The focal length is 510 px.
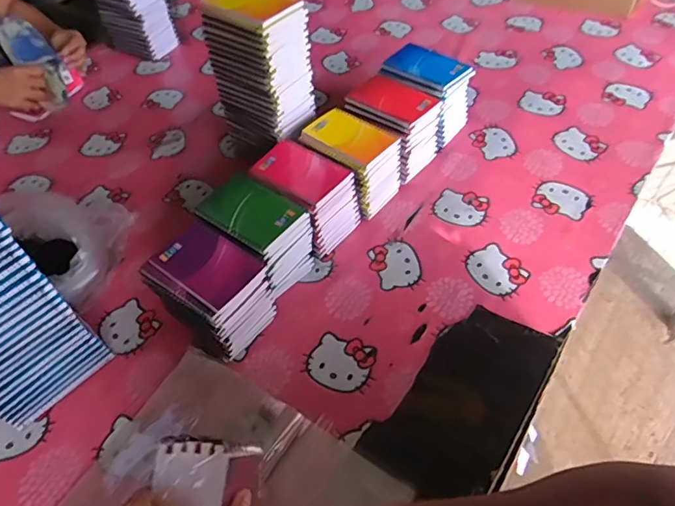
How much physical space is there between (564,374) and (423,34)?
109.2 centimetres

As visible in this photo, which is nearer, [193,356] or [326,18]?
[193,356]

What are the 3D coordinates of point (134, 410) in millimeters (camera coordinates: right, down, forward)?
(-249, 193, 633)

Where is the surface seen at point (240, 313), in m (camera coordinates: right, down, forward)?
(-0.121, 0.074, 0.635)

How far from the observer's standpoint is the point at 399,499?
1.844 ft

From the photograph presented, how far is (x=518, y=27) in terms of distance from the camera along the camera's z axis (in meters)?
1.177

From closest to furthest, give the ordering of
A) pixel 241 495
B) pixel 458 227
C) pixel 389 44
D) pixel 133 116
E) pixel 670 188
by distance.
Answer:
1. pixel 241 495
2. pixel 458 227
3. pixel 133 116
4. pixel 389 44
5. pixel 670 188

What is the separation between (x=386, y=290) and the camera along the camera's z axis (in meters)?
0.723

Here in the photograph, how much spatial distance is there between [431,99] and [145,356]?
57.3cm

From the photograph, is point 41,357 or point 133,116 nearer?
point 41,357

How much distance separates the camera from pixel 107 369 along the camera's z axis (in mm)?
671

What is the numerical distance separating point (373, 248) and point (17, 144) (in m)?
0.757

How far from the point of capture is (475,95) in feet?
3.194

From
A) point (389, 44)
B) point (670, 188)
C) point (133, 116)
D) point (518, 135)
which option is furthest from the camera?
point (670, 188)

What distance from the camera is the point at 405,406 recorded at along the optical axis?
61.9 centimetres

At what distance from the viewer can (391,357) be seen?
65.9 centimetres

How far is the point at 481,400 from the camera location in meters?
0.621

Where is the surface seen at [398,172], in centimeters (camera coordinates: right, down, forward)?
(9.9, -13.1, 81.8)

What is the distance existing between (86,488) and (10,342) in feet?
0.601

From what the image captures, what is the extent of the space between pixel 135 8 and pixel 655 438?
69.20 inches

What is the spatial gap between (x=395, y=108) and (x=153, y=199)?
0.436 meters

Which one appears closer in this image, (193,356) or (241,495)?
(241,495)

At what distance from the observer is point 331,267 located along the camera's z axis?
0.755m
